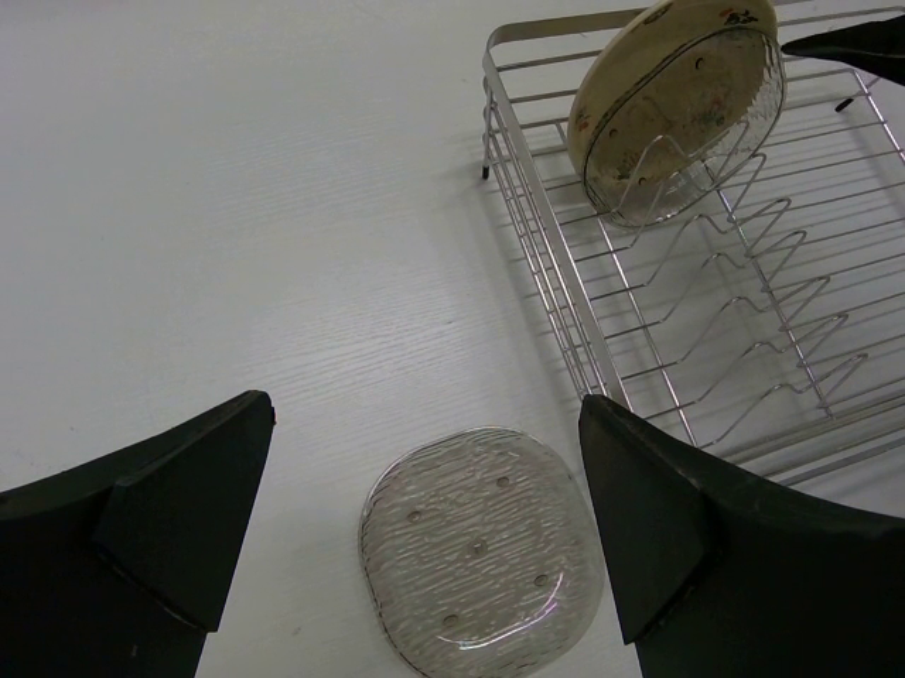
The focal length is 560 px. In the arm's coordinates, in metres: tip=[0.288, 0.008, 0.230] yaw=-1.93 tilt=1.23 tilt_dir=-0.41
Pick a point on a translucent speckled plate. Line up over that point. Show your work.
Translucent speckled plate: pixel (482, 558)
Where the gripper would land: (383, 483)
Error right in the image ~ 0.064 m
Error up in the image ~ -0.045 m
Image right, in the arm's axes = (cos(yaw), sin(yaw)) = (cos(-1.93), sin(-1.93)) = (-0.352, -0.936)
Image up, in the arm's axes = (-sin(yaw), cos(yaw)) = (0.936, -0.352)
Move = error right * image right + error up * image up = 0.064 * (-0.352, -0.936) + (-0.045) * (0.936, -0.352) = (-0.065, -0.044) m
Target = tip + move = (0.288, 0.008) + (-0.065, -0.044) = (0.223, -0.036) m
Length of the move = sqrt((-0.065)**2 + (-0.044)**2) = 0.078 m
Lined up to begin with (within 0.02 m)? 0.078 >= 0.02, so no
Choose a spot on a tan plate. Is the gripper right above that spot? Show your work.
Tan plate: pixel (680, 99)
Where the gripper would land: (383, 483)
Error right in the image ~ 0.194 m
Error up in the image ~ 0.261 m
Image right, in the arm's axes = (cos(yaw), sin(yaw)) = (cos(-1.93), sin(-1.93)) = (-0.352, -0.936)
Image up, in the arm's axes = (-sin(yaw), cos(yaw)) = (0.936, -0.352)
Move = error right * image right + error up * image up = 0.194 * (-0.352, -0.936) + 0.261 * (0.936, -0.352) = (0.176, -0.273) m
Target = tip + move = (0.288, 0.008) + (0.176, -0.273) = (0.464, -0.265) m
Length of the move = sqrt(0.176**2 + (-0.273)**2) = 0.325 m
Lined up (within 0.02 m)? 0.325 >= 0.02, so no
